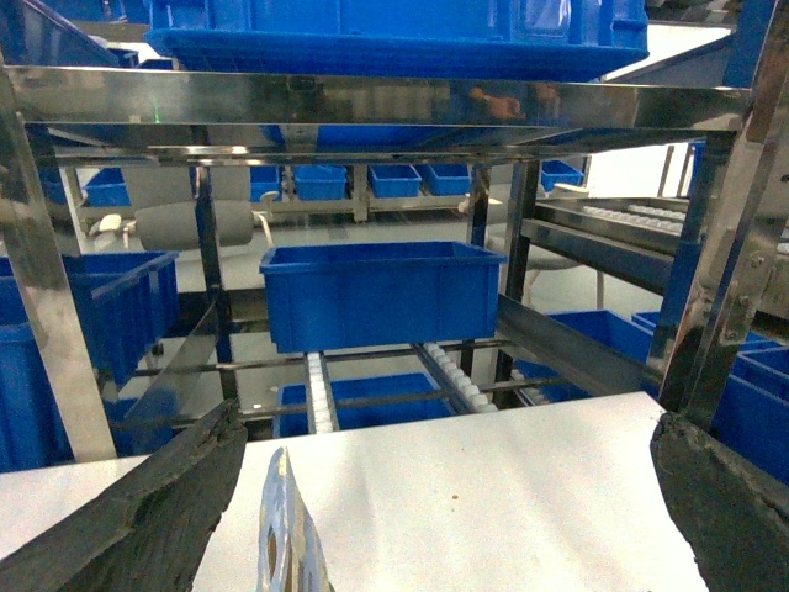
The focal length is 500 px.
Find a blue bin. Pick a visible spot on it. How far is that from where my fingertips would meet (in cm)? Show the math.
Where the fingertips would meet: at (448, 417), depth ≈ 10.1 cm
Blue bin: at (335, 296), depth ≈ 89.4 cm
Ahead = object depth − fingertip depth = 89.4 − 10.1 = 79.3 cm
Right of the fingertips ≈ -13.2 cm
Down from the fingertips ≈ -3.9 cm
Straight-line distance = √(ahead² + right² + down²) = √(79.3² + (-13.2)² + (-3.9)²) = 80.5 cm
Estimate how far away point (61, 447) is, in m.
0.54
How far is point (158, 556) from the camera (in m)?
0.07
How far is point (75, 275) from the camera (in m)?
0.41
